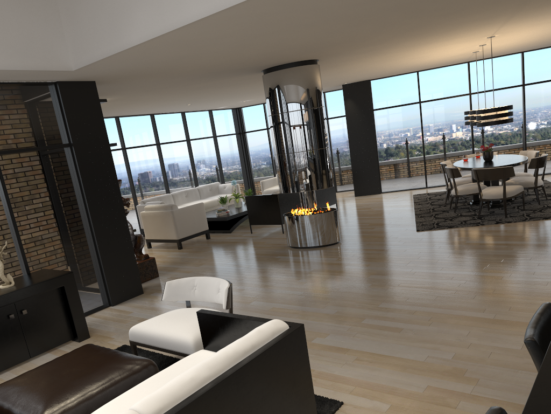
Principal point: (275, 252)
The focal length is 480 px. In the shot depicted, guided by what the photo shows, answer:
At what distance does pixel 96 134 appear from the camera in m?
5.79

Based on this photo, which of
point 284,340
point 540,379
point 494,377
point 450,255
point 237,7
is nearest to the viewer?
point 540,379

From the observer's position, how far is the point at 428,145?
11.4 m

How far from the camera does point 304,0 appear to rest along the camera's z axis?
12.2 feet

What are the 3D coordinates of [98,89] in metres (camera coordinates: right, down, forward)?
(-2.41, -2.21, 6.47)

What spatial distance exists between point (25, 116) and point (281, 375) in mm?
4486

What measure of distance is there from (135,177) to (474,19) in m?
7.82

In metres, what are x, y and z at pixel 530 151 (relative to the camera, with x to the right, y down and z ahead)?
(4.72, -1.86, 8.79)

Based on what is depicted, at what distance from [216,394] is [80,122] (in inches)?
183

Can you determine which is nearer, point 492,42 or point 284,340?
point 284,340

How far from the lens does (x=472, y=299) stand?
4475mm

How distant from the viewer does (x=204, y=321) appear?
3016 millimetres

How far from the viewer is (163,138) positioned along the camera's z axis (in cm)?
1163

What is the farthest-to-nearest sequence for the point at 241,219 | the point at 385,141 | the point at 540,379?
1. the point at 385,141
2. the point at 241,219
3. the point at 540,379

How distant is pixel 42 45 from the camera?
4.72 meters

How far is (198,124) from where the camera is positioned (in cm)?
1249

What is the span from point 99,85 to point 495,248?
5458 millimetres

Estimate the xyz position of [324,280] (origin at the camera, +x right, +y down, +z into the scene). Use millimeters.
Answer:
(588, 337, 5733)

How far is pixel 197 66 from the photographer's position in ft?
19.3

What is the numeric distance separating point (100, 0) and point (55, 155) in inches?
73.8

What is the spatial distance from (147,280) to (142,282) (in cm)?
10

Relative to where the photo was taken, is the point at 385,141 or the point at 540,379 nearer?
the point at 540,379

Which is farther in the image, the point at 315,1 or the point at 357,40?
the point at 357,40
